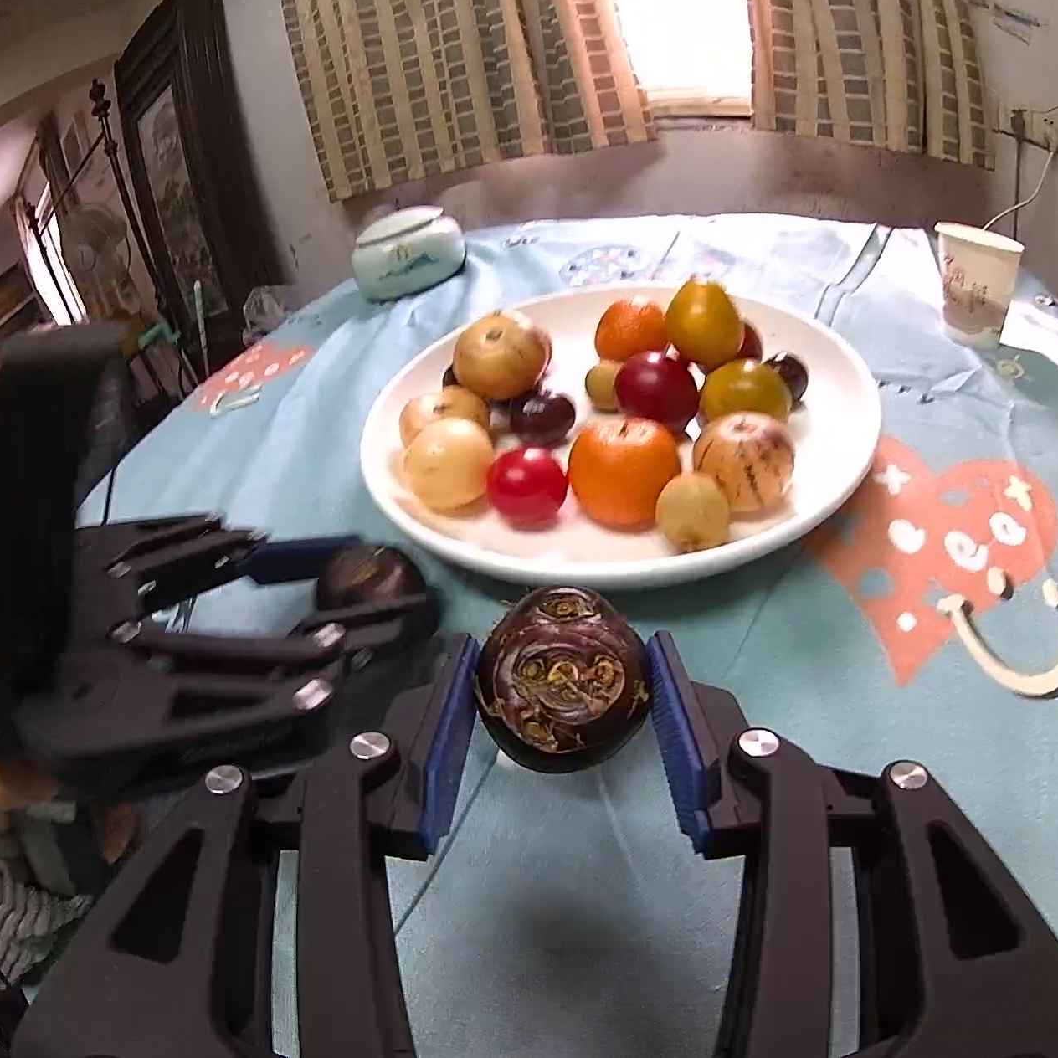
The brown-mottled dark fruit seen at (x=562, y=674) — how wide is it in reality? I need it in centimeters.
about 3.9 cm
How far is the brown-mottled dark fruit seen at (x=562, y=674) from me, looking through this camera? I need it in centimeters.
about 10.3 cm
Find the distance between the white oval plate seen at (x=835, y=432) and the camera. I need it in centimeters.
about 21.4 cm
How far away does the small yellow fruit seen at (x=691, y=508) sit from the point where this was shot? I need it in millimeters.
about 176 mm
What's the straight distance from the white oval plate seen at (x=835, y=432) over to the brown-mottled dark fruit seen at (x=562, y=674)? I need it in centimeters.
about 18.2 cm
